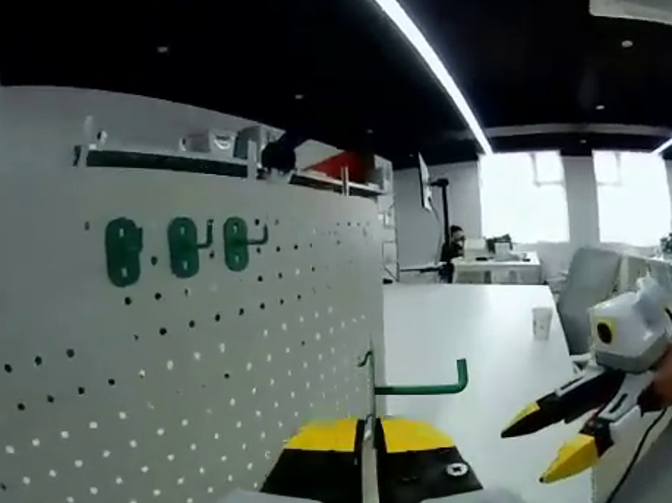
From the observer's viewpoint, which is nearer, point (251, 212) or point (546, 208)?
point (251, 212)

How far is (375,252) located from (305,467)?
0.41m

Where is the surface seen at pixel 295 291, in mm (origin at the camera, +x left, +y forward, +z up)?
(43, 319, -41)

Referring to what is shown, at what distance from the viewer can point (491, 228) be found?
5.08m

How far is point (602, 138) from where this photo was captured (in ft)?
12.45

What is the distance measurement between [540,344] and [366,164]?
14.172ft

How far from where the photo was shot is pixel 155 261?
19.7cm

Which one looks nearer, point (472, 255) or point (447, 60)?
point (447, 60)

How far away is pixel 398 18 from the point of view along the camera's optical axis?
5.562 feet

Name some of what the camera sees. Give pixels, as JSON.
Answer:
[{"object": "green metal hook", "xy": [419, 389]}]

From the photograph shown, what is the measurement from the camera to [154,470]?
0.17 m

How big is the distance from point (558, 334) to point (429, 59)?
2446 mm

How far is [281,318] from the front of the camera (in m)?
0.30

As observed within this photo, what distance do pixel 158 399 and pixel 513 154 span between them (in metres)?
6.08

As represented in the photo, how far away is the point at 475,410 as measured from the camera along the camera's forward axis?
46.6 centimetres

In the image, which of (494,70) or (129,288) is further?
(494,70)

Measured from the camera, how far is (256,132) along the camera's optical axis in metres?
2.72

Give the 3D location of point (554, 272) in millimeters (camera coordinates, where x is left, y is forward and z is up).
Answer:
(-3798, 4449, -314)
